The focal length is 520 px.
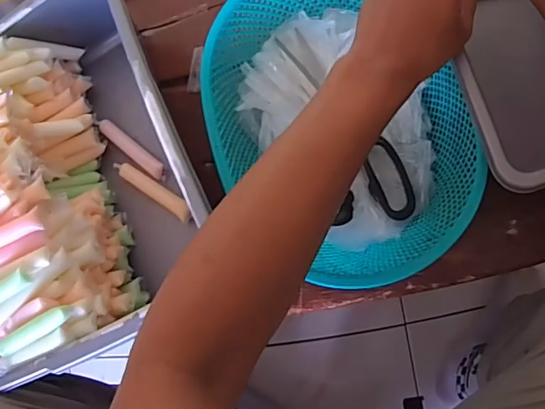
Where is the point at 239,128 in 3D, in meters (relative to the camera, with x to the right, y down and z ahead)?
(-0.032, -0.072, 0.497)

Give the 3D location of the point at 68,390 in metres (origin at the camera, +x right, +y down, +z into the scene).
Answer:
(-0.206, 0.190, 0.467)

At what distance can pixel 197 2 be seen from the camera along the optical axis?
23.86 inches

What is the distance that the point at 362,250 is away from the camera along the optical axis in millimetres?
463

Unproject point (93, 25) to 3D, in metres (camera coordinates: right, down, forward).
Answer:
(-0.229, -0.213, 0.593)

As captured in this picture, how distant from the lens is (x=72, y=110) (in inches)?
21.62

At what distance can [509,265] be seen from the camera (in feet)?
1.556

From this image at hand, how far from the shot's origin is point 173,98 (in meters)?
0.633

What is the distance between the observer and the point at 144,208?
0.554 metres

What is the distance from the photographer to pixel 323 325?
82.2 cm

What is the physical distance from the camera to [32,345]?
0.431 metres

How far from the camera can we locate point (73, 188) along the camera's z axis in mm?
535
